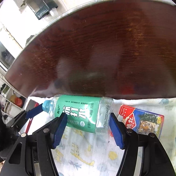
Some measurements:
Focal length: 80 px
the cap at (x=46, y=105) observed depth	15.6 centimetres
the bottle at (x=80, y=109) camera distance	11.4 centimetres
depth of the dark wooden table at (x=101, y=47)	7.1 centimetres
